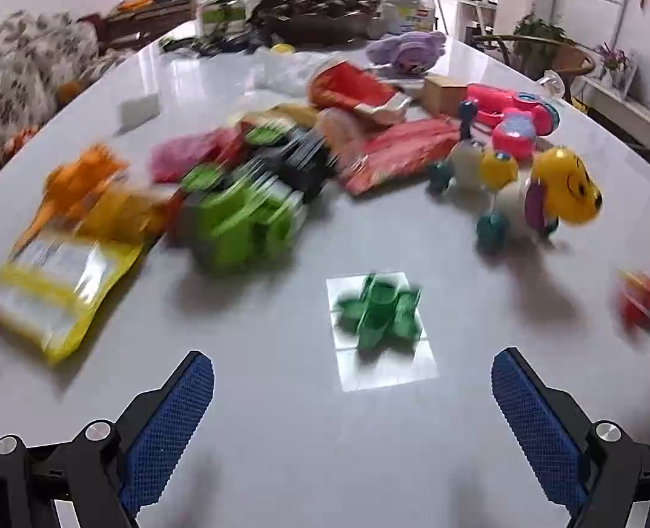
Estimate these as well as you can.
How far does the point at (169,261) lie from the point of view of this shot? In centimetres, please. 19.5 centimetres
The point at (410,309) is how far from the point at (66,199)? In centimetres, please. 23.4 centimetres
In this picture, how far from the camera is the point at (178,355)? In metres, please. 0.153 metres
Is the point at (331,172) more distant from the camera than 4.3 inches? Yes
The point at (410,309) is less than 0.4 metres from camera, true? Yes
